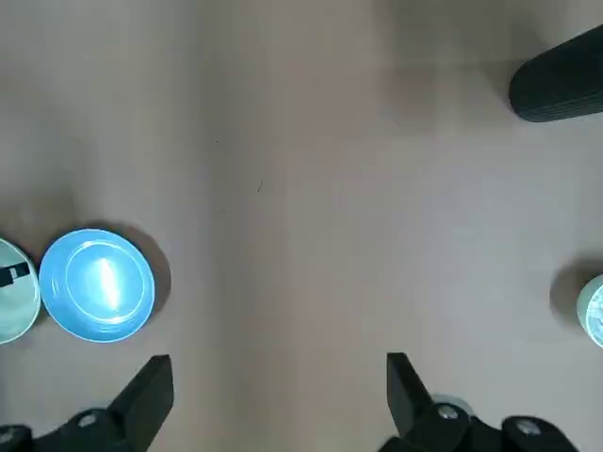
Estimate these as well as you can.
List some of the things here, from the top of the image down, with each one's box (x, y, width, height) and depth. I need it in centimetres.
- blue bowl: [40, 229, 115, 114], 63.1 cm
- light green bowl: [0, 238, 41, 106], 63.8 cm

